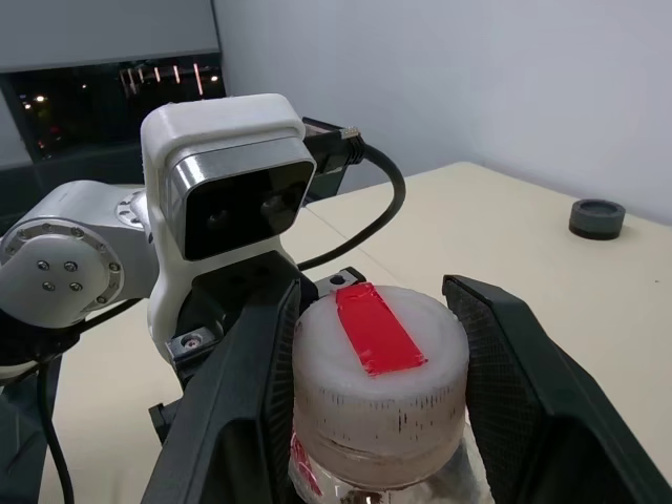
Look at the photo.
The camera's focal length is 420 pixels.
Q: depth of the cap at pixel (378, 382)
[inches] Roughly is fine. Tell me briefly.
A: Looking through the camera, the cap at pixel (378, 382) is about 3 in away.
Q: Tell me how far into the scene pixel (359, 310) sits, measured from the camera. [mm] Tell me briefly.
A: Pixel (359, 310) appears at a camera distance of 89 mm.
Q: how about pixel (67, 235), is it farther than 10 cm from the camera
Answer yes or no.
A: Yes
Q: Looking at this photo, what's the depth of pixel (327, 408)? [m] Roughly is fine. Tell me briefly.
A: From where the picture was taken, pixel (327, 408) is about 0.08 m away.
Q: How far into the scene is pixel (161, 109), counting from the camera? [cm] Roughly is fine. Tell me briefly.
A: The depth of pixel (161, 109) is 11 cm.
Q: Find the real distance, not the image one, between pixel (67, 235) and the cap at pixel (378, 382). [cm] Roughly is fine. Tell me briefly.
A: The cap at pixel (378, 382) lies at a distance from pixel (67, 235) of about 19 cm.
